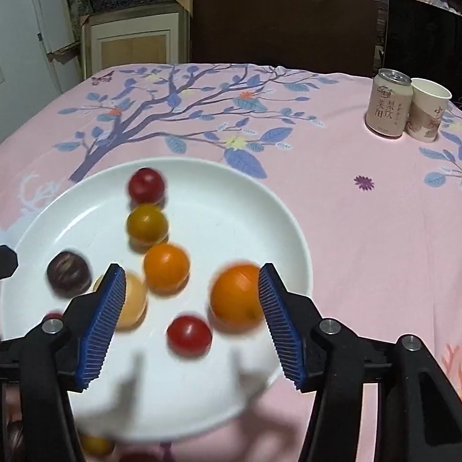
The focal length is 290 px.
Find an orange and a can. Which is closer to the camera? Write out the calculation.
Orange: pixel (166, 263), depth ≈ 21.1 cm
Can: pixel (385, 117), depth ≈ 34.3 cm
Depths: 21.1 < 34.3
Closer to the camera: orange
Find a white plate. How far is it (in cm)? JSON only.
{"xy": [153, 396], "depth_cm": 16.5}
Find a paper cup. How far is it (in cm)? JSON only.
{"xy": [429, 96], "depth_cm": 29.3}
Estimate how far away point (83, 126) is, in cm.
46.2
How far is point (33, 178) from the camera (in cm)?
35.9
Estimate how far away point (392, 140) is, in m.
0.356
